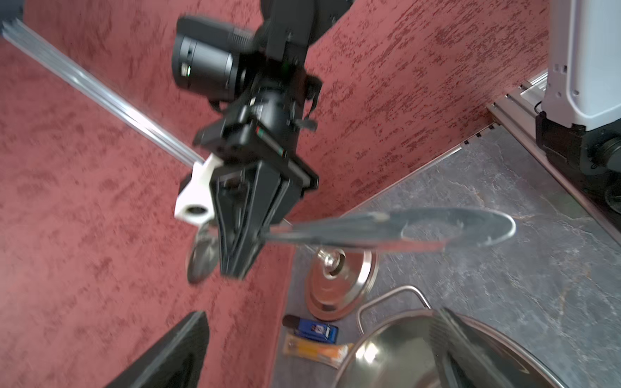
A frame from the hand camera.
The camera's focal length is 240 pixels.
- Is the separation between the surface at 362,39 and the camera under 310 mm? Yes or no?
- no
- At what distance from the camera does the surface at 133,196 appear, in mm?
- roughly 621 mm
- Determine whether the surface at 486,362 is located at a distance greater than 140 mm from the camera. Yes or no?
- no
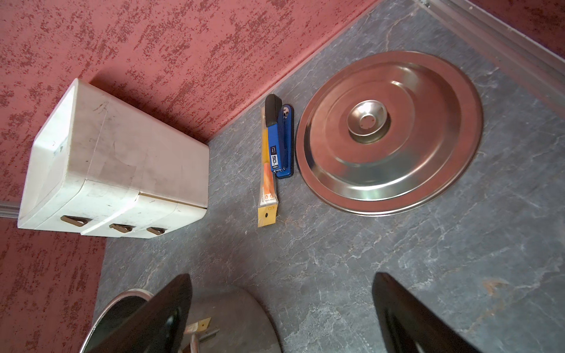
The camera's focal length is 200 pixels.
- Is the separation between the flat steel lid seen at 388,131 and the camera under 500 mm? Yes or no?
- yes
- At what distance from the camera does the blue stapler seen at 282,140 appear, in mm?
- roughly 372 mm
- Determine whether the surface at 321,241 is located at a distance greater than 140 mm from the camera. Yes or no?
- yes
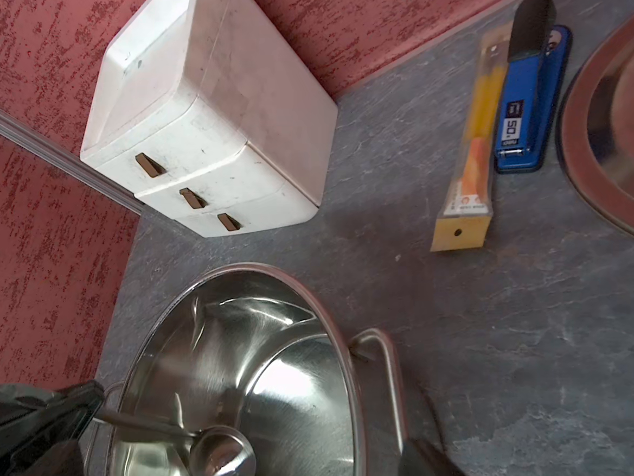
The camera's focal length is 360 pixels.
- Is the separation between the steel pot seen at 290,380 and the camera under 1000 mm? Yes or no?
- yes
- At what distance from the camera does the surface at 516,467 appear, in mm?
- roughly 308 mm
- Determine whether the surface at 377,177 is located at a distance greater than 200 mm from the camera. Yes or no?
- yes
